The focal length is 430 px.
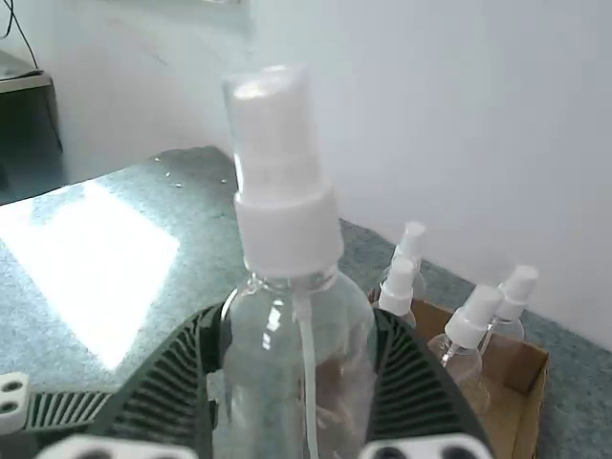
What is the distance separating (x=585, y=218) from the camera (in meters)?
0.418

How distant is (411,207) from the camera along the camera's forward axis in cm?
54.0

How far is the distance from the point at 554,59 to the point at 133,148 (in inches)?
32.71

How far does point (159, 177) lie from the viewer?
26.95 inches

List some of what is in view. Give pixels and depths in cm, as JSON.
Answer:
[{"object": "bottle", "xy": [292, 354], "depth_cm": 11.0}]

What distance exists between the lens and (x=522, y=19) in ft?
1.270

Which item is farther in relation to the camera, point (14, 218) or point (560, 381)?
point (14, 218)

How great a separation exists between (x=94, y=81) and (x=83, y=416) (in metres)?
0.974

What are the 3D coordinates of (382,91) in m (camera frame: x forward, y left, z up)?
(0.503, -0.079, 0.162)

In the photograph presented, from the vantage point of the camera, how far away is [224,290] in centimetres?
47.6

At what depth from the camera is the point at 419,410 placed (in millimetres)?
88

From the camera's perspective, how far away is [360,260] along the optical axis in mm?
538

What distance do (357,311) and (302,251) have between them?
0.086 feet

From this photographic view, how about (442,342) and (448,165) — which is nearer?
(442,342)

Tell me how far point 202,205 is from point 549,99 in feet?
1.468

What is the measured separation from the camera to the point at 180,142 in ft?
2.694

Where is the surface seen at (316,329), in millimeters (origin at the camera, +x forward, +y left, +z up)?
(108, 0, -25)

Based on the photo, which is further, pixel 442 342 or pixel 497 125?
pixel 497 125
